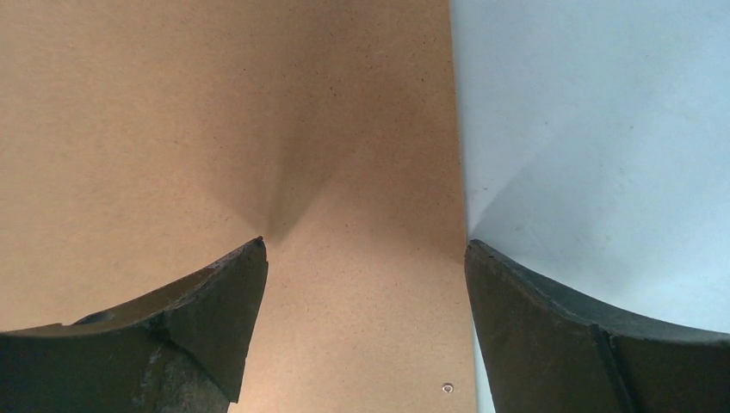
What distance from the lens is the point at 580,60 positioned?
4.24 inches

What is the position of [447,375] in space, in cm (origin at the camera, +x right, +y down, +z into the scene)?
(3.7, 7.8, 17.1)

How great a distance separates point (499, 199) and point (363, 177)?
53 mm

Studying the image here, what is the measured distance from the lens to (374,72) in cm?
13.7

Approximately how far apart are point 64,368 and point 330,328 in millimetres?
128

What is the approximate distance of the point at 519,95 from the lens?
4.70 inches

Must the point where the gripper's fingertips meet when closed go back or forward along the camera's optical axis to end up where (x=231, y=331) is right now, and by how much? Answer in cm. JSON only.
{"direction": "back", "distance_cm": 3.8}

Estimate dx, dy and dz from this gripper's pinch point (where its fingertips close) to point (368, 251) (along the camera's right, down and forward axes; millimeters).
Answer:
(2, 2, 9)

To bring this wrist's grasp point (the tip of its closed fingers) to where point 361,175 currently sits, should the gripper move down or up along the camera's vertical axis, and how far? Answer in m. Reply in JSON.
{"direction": "up", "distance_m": 0.030}

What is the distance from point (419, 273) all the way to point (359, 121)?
0.222 feet

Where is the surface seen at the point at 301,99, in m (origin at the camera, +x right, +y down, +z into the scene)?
(-0.026, -0.042, 0.144)

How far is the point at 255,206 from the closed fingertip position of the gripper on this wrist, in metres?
0.05

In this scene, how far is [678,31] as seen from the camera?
0.310 feet

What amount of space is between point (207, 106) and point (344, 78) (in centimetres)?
5.8

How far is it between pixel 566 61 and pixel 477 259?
6.9 cm

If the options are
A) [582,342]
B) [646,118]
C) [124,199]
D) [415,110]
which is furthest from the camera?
[124,199]

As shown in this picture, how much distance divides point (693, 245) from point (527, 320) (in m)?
0.06

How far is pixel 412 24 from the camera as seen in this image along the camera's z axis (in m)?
0.13

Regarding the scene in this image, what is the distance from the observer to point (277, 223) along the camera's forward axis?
0.16 m

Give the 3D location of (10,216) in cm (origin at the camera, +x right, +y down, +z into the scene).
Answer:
(-16.6, 0.4, 17.1)

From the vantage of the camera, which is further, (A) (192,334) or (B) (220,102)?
(B) (220,102)

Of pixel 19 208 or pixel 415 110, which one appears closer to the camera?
pixel 415 110

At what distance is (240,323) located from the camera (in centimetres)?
11.9

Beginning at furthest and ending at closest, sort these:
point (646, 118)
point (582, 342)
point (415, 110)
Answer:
point (415, 110)
point (646, 118)
point (582, 342)

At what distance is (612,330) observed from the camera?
0.07 meters

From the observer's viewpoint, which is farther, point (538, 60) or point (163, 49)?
point (163, 49)

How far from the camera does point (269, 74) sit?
5.62 inches
